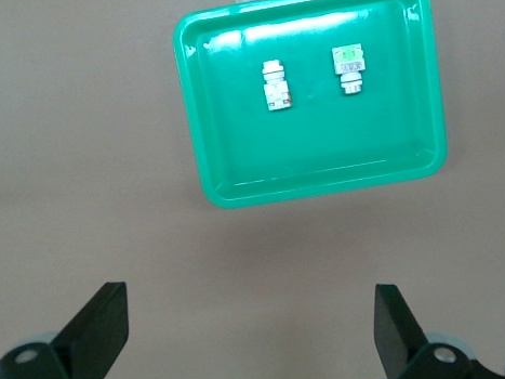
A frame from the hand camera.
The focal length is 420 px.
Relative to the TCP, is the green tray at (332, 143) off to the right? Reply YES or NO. YES.
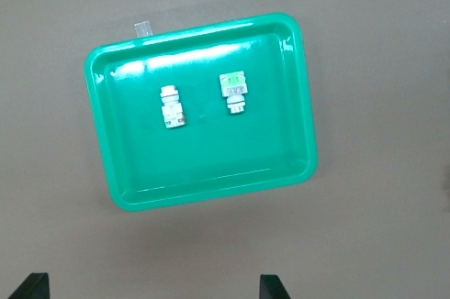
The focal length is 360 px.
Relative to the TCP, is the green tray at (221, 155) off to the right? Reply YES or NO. YES.
